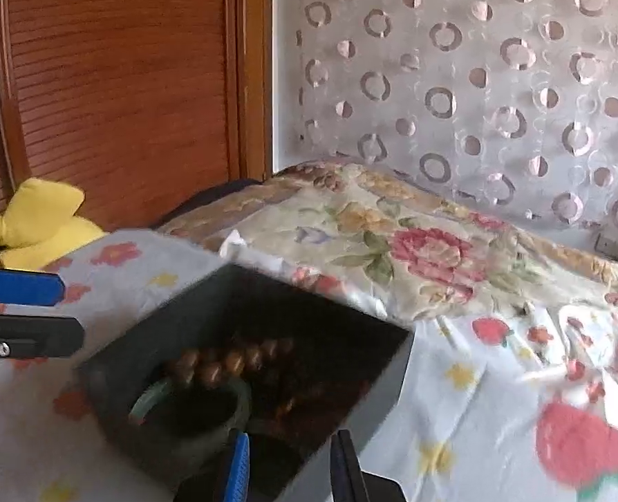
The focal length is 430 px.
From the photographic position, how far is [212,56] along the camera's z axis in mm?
1130

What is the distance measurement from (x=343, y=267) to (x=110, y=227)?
1.907 feet

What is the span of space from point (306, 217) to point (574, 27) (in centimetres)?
145.1

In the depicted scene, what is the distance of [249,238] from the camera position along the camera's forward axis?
0.94 meters

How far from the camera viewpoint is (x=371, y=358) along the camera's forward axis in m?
0.22

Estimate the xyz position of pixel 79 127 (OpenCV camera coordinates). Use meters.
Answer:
(-0.504, -0.303, 0.839)

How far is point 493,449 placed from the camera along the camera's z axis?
0.21 m

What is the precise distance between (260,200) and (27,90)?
66.5 centimetres

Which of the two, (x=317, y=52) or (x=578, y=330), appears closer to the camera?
(x=578, y=330)

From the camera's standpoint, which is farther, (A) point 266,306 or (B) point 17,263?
(B) point 17,263

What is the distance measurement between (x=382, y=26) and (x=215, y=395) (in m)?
2.00

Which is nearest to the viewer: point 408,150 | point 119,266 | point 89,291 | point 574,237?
point 89,291

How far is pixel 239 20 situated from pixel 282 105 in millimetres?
1094

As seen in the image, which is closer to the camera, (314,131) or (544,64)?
(544,64)

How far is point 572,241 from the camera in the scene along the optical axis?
1.71 meters

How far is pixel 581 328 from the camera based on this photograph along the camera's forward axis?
756 millimetres

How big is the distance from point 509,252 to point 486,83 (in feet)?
3.32

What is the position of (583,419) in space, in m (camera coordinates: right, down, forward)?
(0.185, 0.100, 0.224)

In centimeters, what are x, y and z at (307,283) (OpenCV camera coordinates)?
(-0.2, 5.6, 72.8)

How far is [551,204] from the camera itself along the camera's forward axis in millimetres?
1711

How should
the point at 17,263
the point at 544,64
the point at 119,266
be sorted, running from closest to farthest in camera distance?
the point at 119,266
the point at 17,263
the point at 544,64

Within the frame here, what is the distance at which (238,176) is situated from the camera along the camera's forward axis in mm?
1386

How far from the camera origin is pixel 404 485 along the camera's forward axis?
0.19 m
